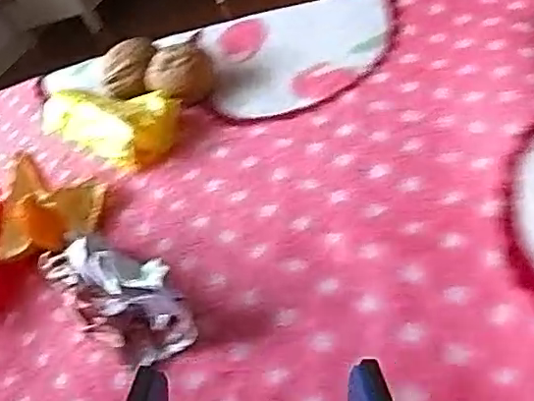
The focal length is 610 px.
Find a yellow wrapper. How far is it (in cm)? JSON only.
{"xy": [131, 134], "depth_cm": 27.9}
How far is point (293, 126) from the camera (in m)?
0.271
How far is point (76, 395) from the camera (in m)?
0.208
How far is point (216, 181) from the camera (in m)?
0.265
